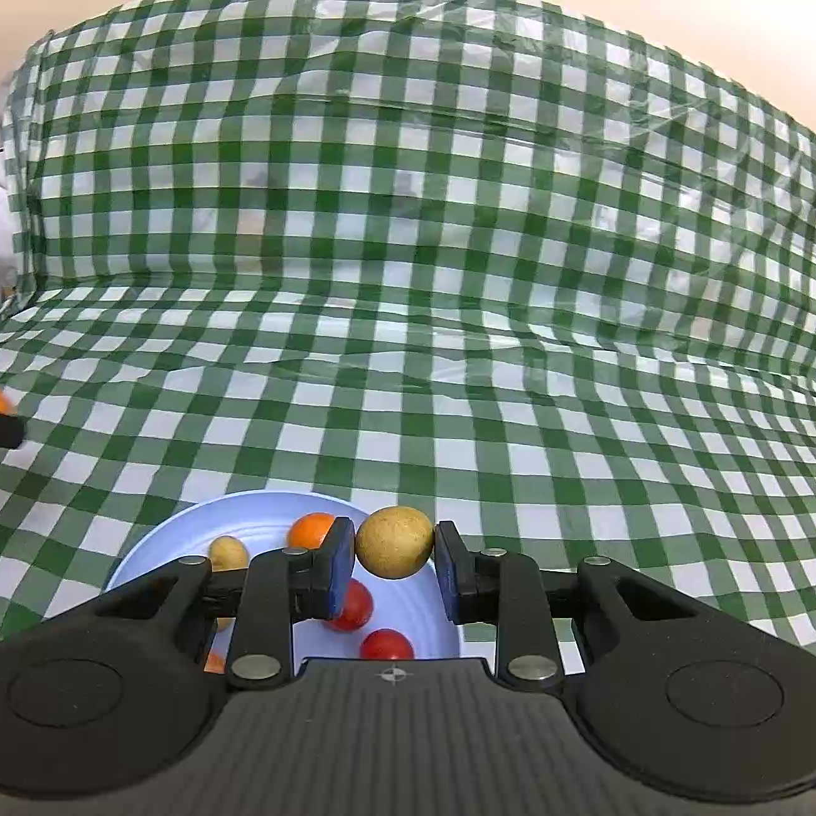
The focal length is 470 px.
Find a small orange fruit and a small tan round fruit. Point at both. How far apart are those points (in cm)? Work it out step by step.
Small orange fruit: at (306, 533), depth ≈ 26.8 cm
Small tan round fruit: at (393, 542), depth ≈ 13.3 cm
Gap across the image ≈ 6.0 cm
Depth gap = 26.8 - 13.3 = 13.5 cm
Straight-line distance = sqrt(gap across the image^2 + depth gap^2) = sqrt(6.0^2 + 13.5^2) = 14.8 cm
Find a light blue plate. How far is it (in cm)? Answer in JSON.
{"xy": [258, 516], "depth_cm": 29.4}
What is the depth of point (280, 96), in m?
0.440
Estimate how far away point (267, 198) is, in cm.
50.7
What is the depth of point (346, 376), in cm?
44.2
